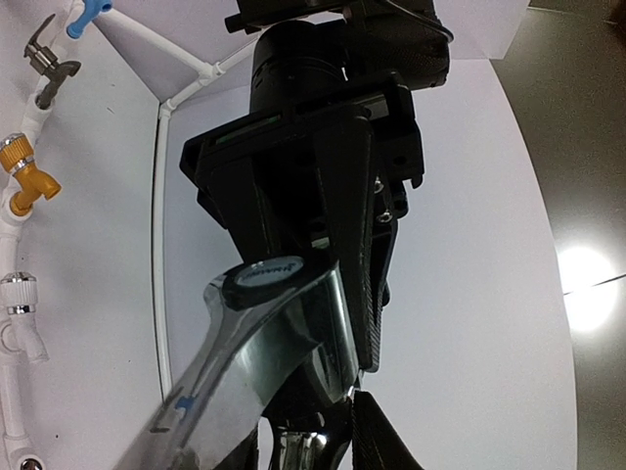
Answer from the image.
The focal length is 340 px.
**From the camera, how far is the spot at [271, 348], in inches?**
2.4 in

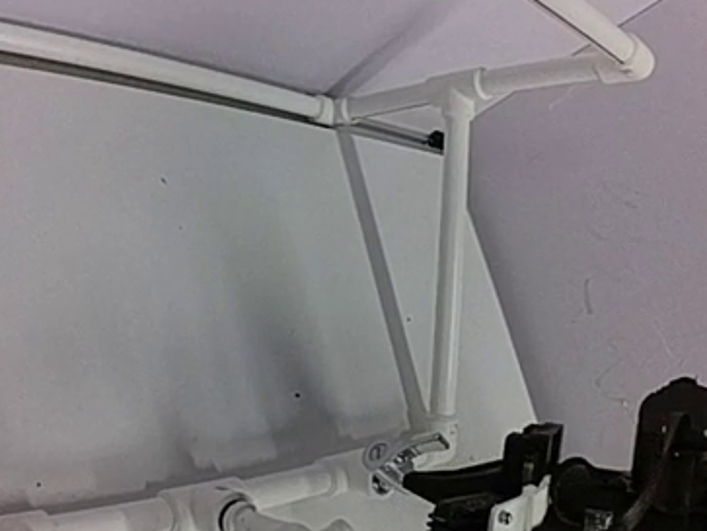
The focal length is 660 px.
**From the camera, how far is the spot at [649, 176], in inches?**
29.8 in

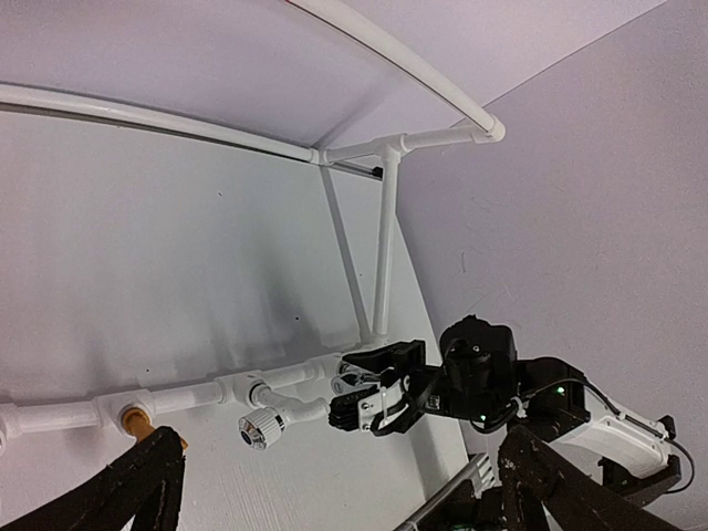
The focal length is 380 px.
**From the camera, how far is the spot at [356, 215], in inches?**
30.6 in

